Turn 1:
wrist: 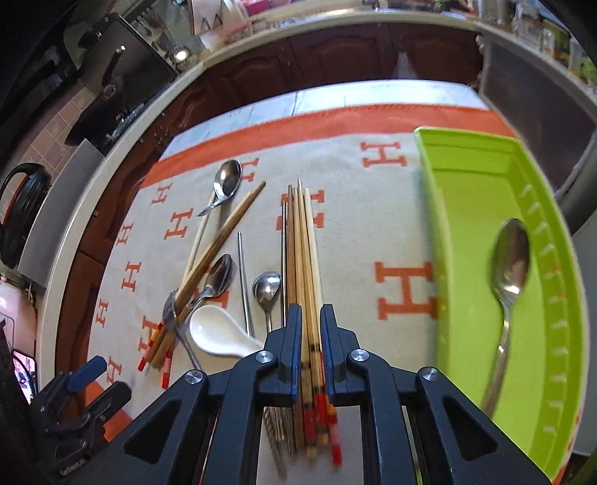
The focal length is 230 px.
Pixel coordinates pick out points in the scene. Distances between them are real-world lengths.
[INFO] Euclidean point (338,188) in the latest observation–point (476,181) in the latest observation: 14.5 centimeters
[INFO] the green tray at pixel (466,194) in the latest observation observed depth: 17.3 centimeters
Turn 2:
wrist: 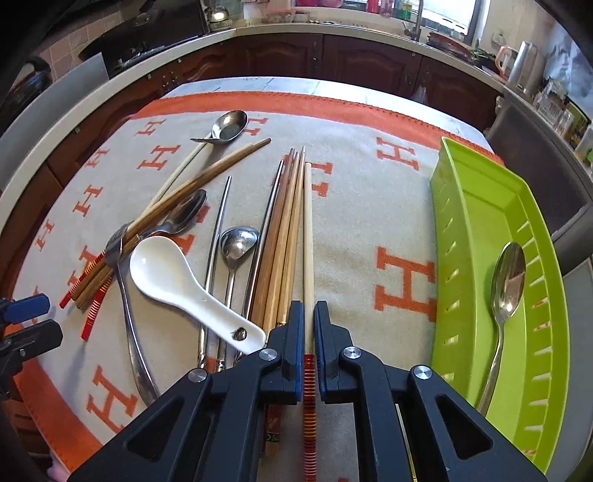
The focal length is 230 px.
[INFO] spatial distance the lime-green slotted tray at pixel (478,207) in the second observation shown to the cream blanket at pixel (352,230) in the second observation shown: 14.7 centimeters
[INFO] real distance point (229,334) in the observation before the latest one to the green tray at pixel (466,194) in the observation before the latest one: 25.0 centimeters
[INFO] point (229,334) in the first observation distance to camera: 18.2 centimeters
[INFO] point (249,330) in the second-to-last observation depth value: 17.9 centimeters
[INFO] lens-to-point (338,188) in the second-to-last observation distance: 21.8 centimeters
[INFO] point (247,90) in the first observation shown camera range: 75.0 centimeters
